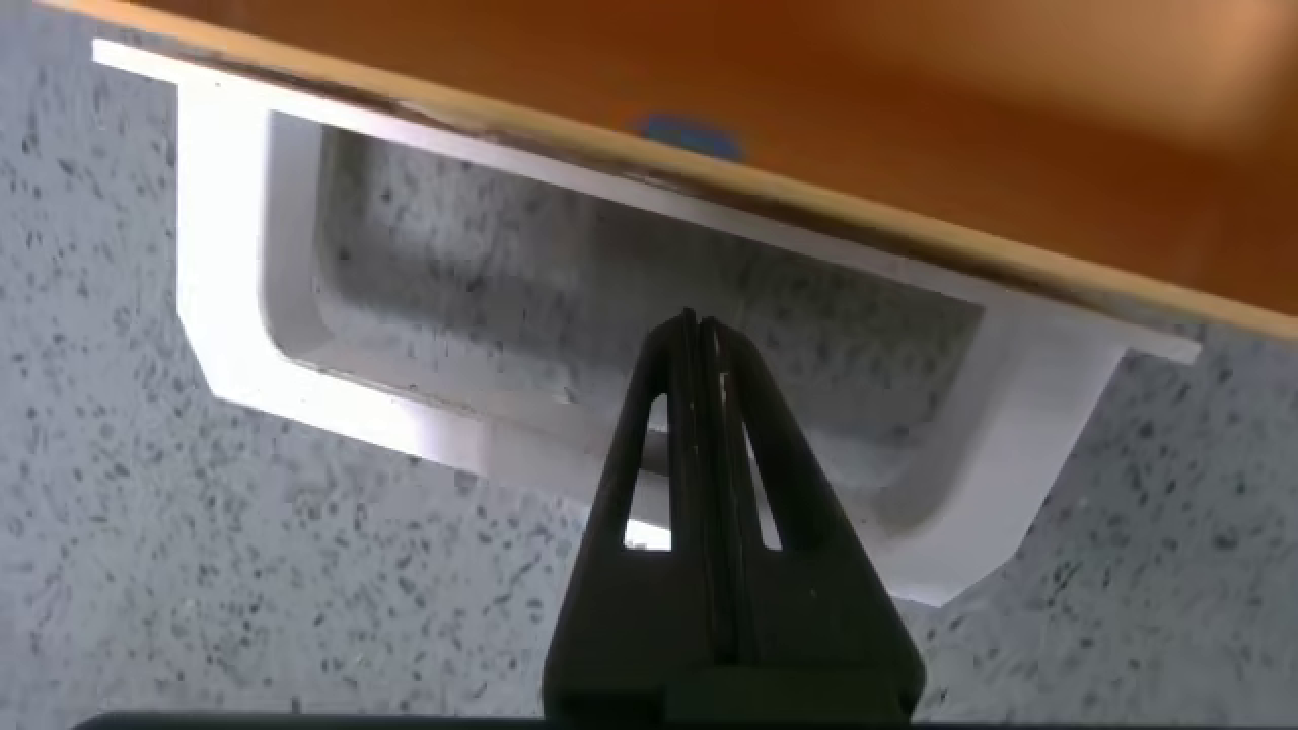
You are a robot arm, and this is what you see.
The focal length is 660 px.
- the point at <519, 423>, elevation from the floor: 1 in.
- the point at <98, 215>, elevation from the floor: 0 in.
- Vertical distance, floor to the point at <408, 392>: 1 in.
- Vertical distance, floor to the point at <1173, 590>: 0 in.
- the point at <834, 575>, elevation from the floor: 3 in.
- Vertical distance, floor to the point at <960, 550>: 1 in.
